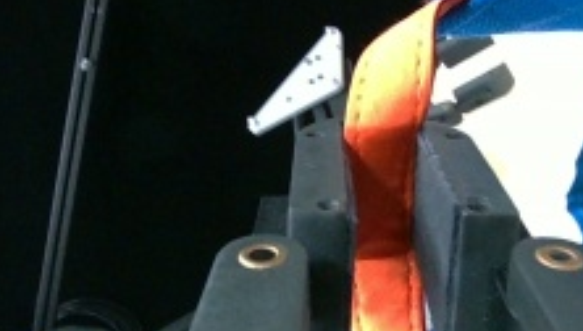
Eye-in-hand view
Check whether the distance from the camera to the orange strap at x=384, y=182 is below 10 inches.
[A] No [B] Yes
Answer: [B] Yes
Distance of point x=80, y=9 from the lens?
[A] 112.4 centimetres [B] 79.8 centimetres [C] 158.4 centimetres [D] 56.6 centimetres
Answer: [A] 112.4 centimetres
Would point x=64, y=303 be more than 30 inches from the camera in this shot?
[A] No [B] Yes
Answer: [B] Yes
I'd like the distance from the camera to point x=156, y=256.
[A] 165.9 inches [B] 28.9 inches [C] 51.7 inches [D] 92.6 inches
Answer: [C] 51.7 inches
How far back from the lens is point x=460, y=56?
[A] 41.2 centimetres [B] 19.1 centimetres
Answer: [A] 41.2 centimetres
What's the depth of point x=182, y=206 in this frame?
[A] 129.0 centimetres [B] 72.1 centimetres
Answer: [A] 129.0 centimetres
